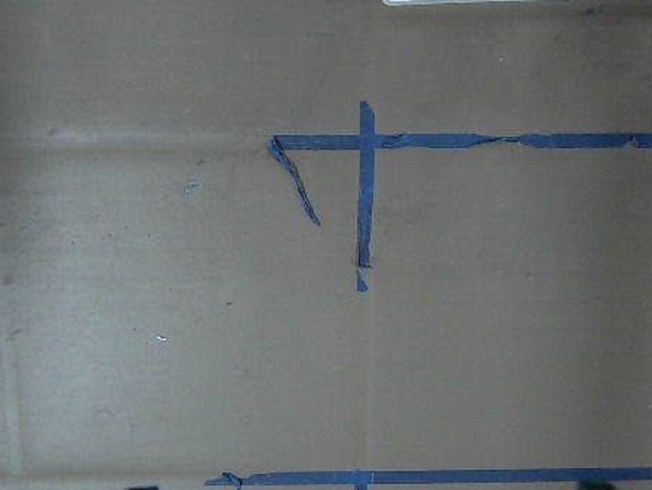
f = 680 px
How long would a straight line from the spot at pixel (x=507, y=406) to the spot at pixel (x=568, y=450) be? [inches]
Answer:
2.3
The spot at pixel (x=58, y=266) is how far from the spot at pixel (x=63, y=400)? [inches]
Answer:
3.8
So how far away from us is the spot at pixel (x=507, y=406) in this picture? [inches]
Answer:
19.0
